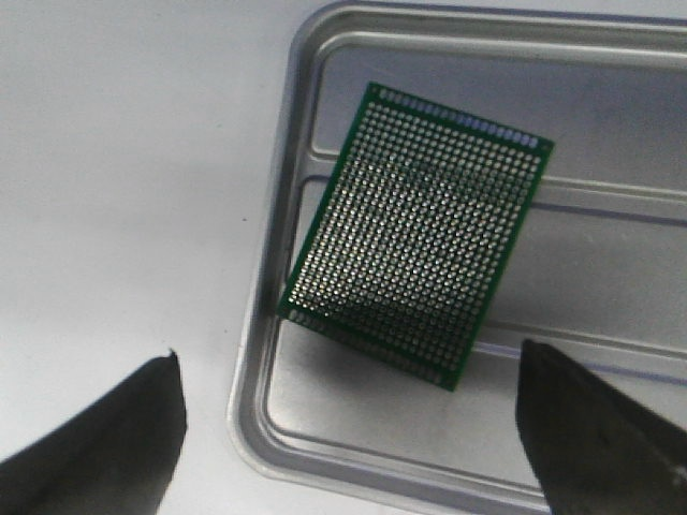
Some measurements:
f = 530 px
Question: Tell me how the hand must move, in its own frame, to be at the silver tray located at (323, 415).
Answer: Left by 0.008 meters / down by 0.037 meters / forward by 0.038 meters.

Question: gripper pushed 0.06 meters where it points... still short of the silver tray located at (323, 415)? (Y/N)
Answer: N.

